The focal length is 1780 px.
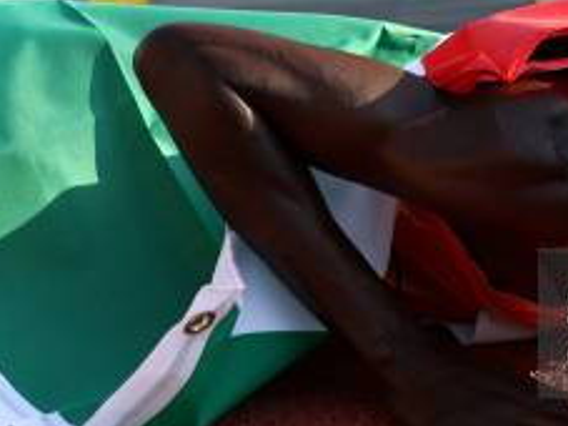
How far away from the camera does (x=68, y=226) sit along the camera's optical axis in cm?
226

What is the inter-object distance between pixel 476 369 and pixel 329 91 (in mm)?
367

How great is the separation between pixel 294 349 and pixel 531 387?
0.30 m

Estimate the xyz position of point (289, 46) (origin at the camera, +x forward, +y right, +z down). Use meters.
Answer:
(2.07, 0.01, -0.19)

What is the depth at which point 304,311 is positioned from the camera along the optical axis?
218 cm

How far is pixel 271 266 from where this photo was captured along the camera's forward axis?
211 centimetres

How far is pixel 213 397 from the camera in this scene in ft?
6.77

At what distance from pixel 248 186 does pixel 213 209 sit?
0.19 meters

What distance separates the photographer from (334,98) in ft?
6.57

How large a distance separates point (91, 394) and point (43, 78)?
465 mm

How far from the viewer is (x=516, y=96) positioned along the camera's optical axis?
1.95 metres

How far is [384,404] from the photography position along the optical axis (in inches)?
84.5

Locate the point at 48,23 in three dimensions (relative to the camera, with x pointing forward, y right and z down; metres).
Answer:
(2.41, -0.32, -0.25)

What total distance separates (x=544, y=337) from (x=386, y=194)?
12.8 inches

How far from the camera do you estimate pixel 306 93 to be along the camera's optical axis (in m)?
2.02

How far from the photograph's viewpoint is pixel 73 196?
228cm

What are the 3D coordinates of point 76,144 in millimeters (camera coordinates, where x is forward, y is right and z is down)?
(2308, -266, -89)

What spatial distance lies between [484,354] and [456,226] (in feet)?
0.89
